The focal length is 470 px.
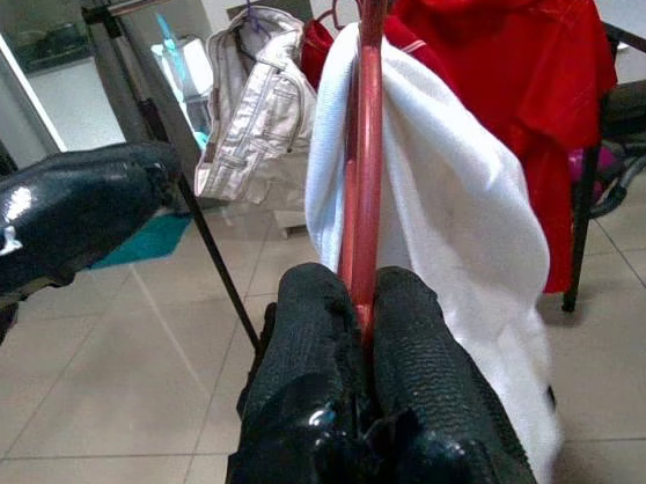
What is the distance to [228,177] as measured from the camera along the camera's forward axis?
781 mm

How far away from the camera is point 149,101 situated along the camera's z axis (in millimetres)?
865

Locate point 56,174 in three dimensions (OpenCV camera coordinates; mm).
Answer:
(-68, -17, 117)

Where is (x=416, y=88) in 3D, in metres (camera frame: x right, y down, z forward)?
(0.026, -0.043, 0.131)

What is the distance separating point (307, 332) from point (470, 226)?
4.21 inches

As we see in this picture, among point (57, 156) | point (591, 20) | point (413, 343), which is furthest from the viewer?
point (591, 20)

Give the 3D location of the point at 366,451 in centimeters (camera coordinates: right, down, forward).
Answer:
(0.6, 2.8, 6.1)

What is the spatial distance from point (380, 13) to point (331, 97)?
0.081 feet

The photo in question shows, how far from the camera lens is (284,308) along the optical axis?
7.7cm

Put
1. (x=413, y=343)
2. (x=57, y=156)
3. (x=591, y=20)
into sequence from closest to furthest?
(x=413, y=343), (x=57, y=156), (x=591, y=20)

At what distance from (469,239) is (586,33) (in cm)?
58.1

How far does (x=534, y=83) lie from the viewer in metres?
0.656

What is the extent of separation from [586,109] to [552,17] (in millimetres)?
131

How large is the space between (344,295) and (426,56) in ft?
2.035

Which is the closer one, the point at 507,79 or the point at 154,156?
the point at 154,156

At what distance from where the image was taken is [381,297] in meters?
0.086

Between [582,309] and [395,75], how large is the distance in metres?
1.135

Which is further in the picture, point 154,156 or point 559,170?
point 559,170

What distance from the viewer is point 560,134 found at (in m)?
0.662

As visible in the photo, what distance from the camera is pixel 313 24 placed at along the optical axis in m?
0.789

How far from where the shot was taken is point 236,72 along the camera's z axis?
0.856 meters

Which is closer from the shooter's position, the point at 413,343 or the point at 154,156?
the point at 413,343

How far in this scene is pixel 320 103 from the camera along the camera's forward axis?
0.422 feet
